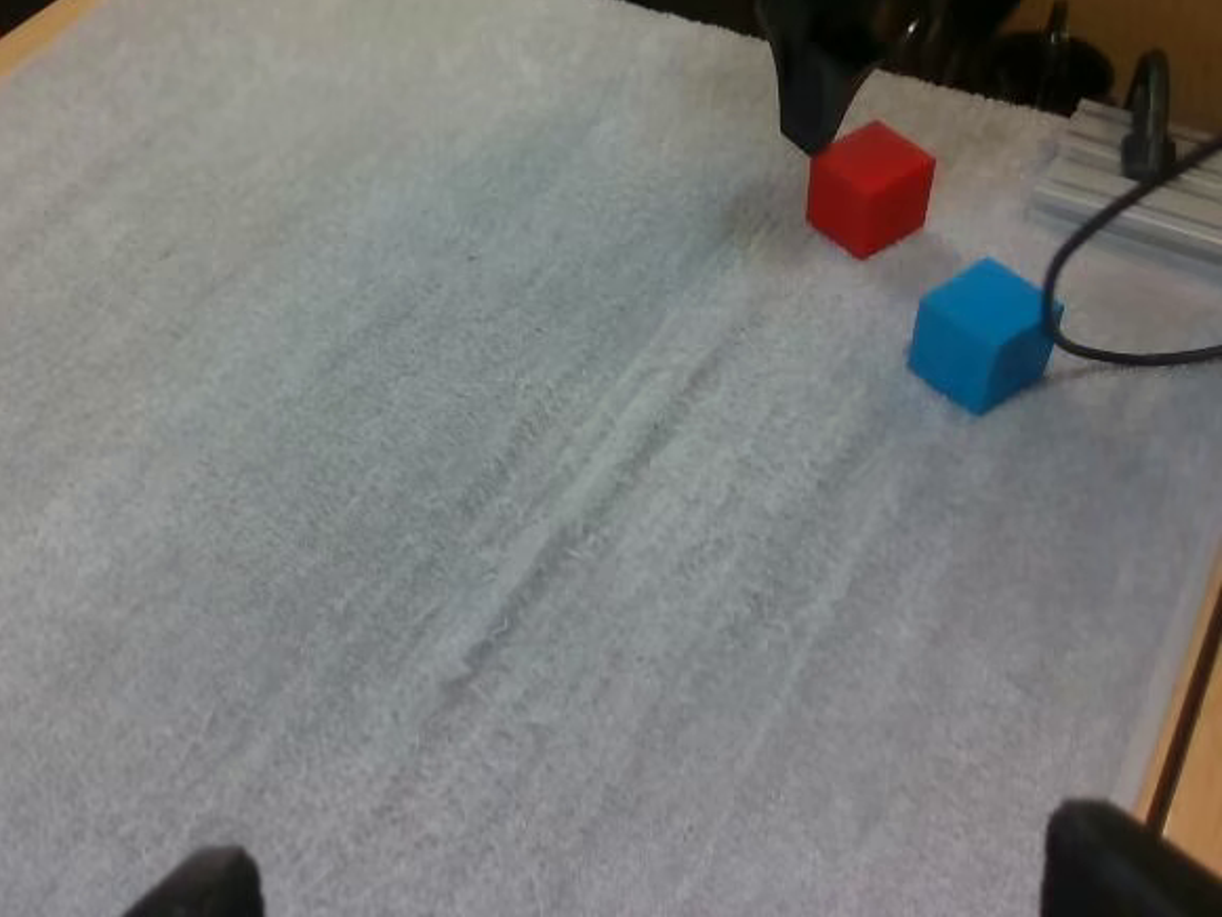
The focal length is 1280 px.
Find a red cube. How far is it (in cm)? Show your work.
Location: (869, 186)
Edge pixels: (833, 240), (905, 137)
Size in the image = sqrt((905 - 833)^2 + (240 - 137)^2) = 126 px
Real size ≈ 5.4 cm
Depth = focal length * real size / size in the image = 1280 * 5.4 / 126 = 54.9 cm
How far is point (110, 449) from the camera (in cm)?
53.6
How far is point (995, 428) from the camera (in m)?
0.51
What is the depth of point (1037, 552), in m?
0.47
